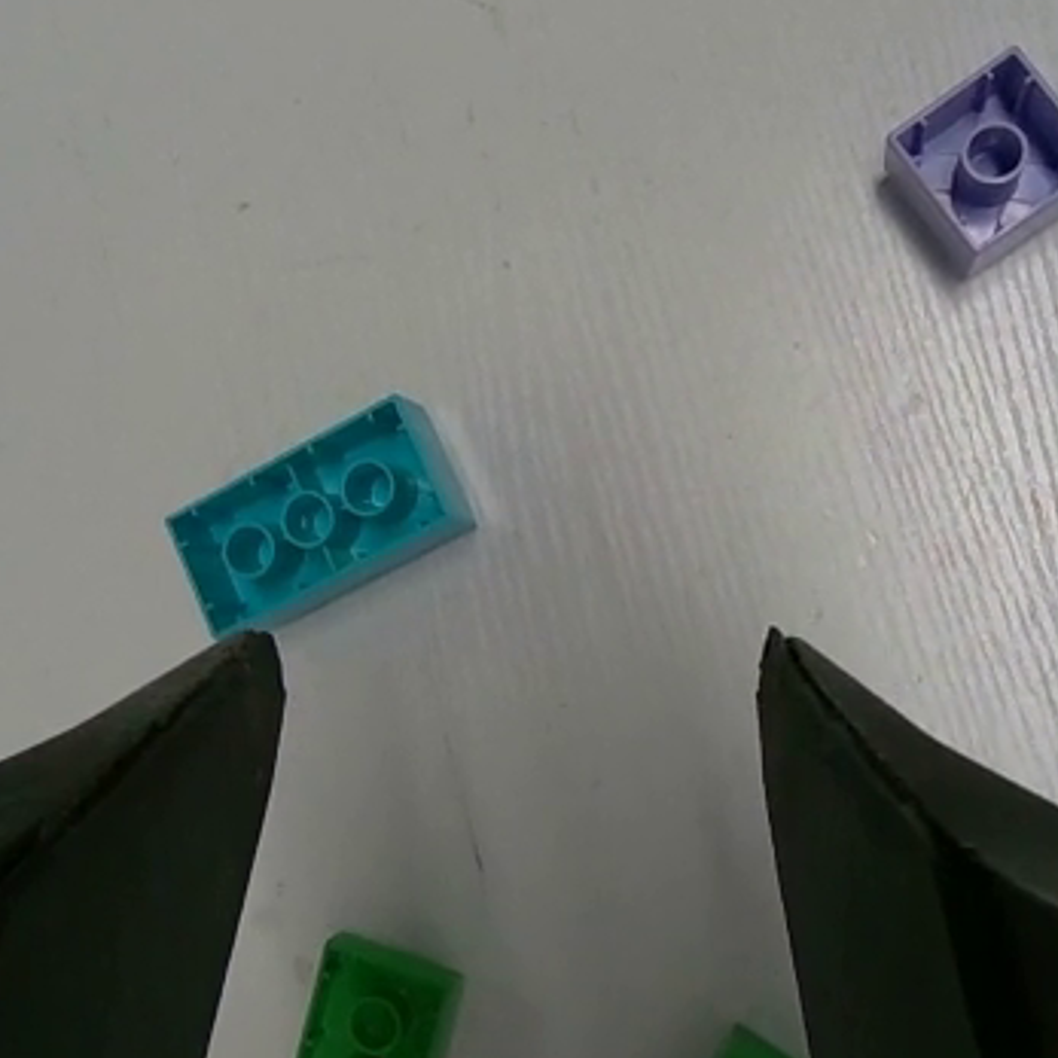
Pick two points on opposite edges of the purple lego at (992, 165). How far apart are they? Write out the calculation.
True size ≈ 3.4 cm
Edges: (941, 98), (1041, 229)
Size in the image = √((1041 − 941)² + (229 − 98)²) = 165 px
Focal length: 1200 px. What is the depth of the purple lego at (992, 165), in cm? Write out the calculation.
Depth = focal length × true size ÷ size in the image = 1200 × 3.4 ÷ 165 = 24.7 cm
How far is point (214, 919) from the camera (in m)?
0.125
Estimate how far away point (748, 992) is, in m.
0.265
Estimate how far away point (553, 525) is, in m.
0.281
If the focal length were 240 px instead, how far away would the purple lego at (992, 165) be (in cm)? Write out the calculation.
Depth = focal length × true size ÷ size in the image = 240 × 3.4 ÷ 165 = 4.9 cm
